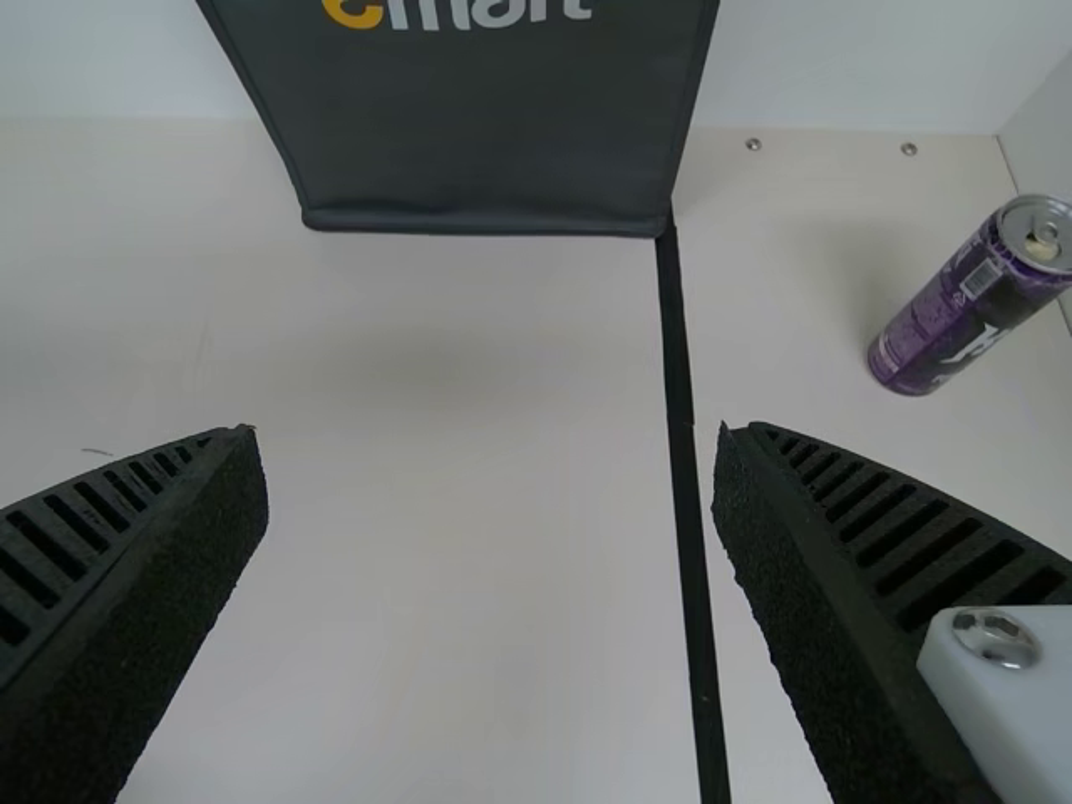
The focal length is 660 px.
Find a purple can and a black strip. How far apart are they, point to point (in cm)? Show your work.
Purple can: pixel (970, 304), depth ≈ 38.7 cm
Black strip: pixel (679, 421), depth ≈ 47.2 cm
Difference across the image ≈ 17.1 cm
Depth difference = 47.2 - 38.7 = 8.5 cm
Total distance = √(difference across the image² + depth difference²) = √(17.1² + 8.5²) = 19.1 cm
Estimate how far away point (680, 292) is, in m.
0.520
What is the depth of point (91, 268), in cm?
52.1
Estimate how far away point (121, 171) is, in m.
0.564
